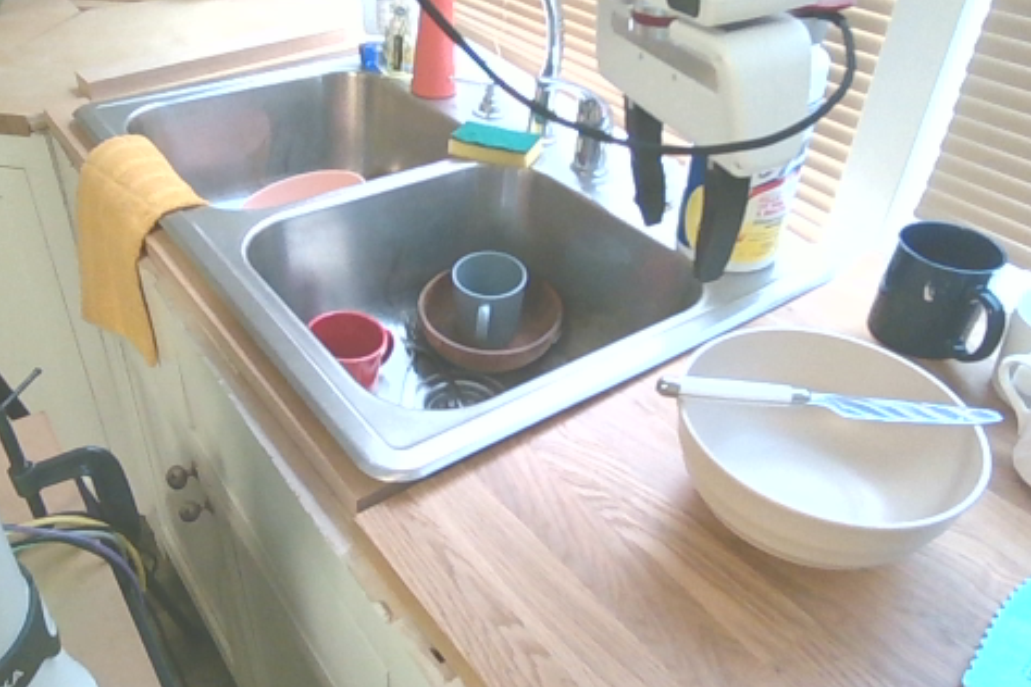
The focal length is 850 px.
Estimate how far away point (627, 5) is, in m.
0.54
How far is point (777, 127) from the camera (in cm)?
43.8
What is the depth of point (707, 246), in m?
0.53
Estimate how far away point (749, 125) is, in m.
0.43
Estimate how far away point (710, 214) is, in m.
0.51
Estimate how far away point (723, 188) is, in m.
0.50
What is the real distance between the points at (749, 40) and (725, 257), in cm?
15.6
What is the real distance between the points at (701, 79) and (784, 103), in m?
0.05
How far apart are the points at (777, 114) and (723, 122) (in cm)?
3.0
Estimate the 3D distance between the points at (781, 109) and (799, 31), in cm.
3.8
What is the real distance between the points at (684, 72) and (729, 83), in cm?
6.0
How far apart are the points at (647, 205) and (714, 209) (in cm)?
10.5
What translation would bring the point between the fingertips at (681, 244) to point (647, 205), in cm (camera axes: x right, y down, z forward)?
-1.7, -3.0, 2.5
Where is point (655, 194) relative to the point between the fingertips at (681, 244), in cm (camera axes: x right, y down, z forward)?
-1.2, -3.8, 2.1
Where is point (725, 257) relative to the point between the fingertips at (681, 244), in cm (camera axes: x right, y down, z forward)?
1.2, 1.3, -4.9
